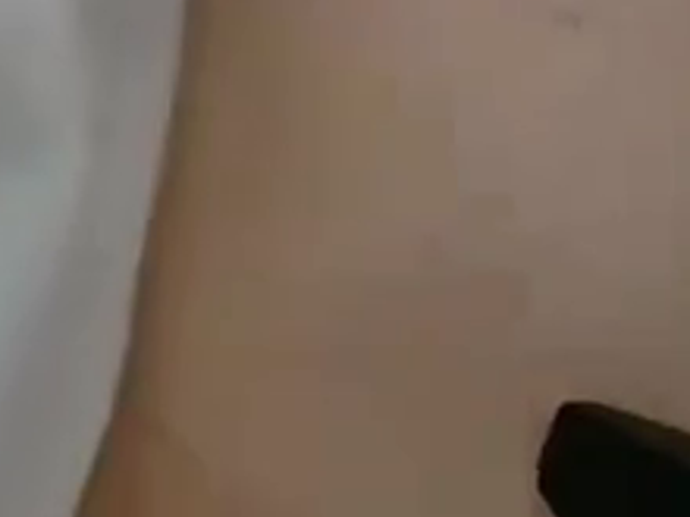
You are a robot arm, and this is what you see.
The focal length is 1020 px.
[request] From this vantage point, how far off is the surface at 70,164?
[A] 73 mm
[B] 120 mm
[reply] B
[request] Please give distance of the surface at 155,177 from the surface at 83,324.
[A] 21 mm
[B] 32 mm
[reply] A
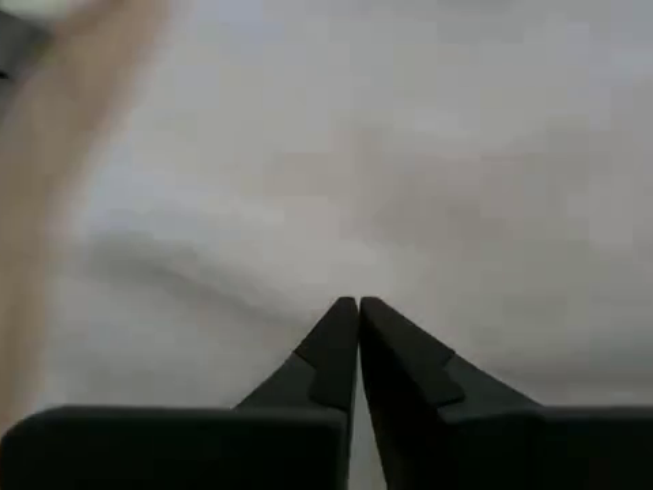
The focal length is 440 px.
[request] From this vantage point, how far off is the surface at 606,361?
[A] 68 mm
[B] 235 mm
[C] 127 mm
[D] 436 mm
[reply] C
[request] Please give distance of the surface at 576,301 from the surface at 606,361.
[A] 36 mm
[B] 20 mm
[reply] B
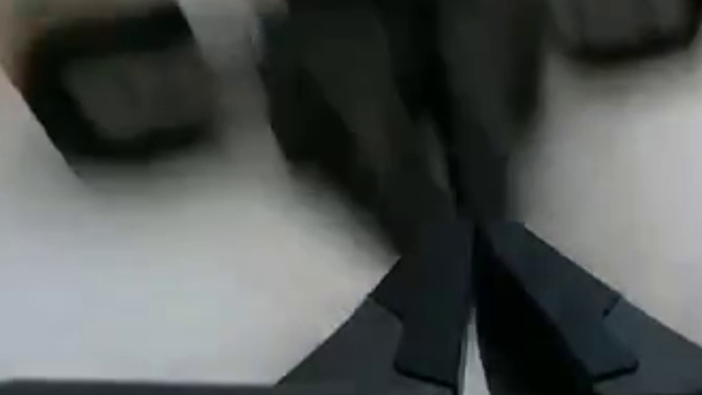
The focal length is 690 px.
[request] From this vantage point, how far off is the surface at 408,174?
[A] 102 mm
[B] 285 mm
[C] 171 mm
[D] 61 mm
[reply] C
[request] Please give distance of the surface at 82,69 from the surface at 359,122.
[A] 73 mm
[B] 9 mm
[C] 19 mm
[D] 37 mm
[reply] A
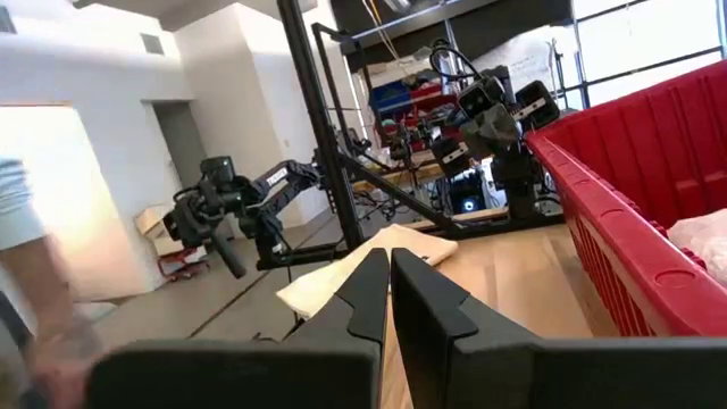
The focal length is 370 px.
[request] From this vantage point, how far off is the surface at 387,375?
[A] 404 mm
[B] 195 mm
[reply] A
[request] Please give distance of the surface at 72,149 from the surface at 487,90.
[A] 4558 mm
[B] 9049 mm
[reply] A
